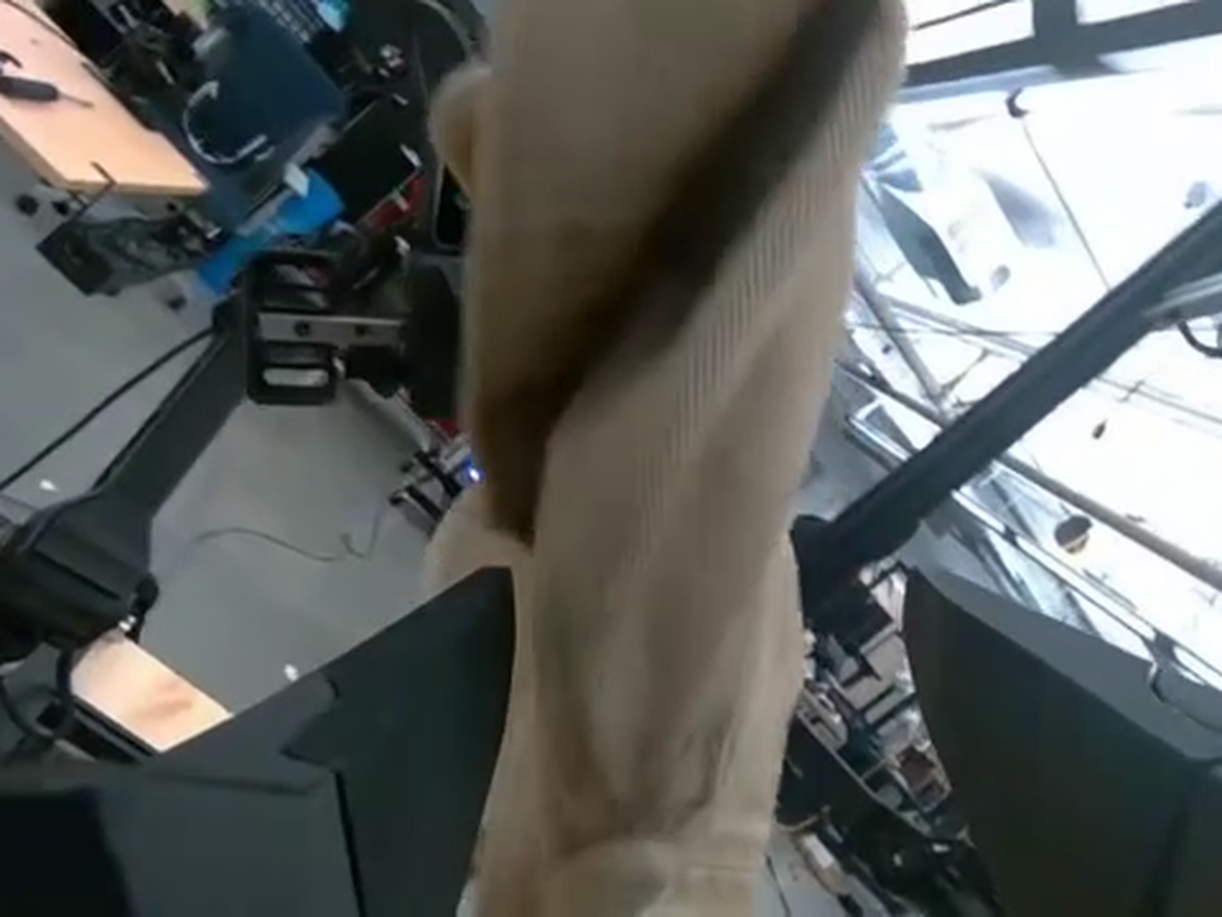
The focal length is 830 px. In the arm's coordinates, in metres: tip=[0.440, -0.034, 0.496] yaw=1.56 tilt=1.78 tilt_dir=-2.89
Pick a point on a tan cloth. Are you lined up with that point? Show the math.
Tan cloth: at (660, 666)
Going straight down, the gripper lands at: (582, 721)
Offset right in the picture ~ 0.000 m
Offset up in the picture ~ -0.006 m, after correcting for the viewing angle (in raw pixels, the point is above the landing spot)
Picture right, in the arm's axes = (cos(yaw), sin(yaw)) = (cos(1.56), sin(1.56)) = (0.011, 1.000)
Picture up, in the arm's axes = (-sin(yaw), cos(yaw)) = (-1.000, 0.011)
Move = offset right * picture right + offset up * picture up = 0.000 * (0.011, 1.000) + (-0.006) * (-1.000, 0.011) = (0.006, 0.000) m
Target = tip + move = (0.440, -0.034) + (0.006, 0.000) = (0.446, -0.034) m
Distance to move = sqrt(0.006**2 + 0.000**2) = 0.006 m
Lined up (within 0.02 m)? 0.006 < 0.02, so yes
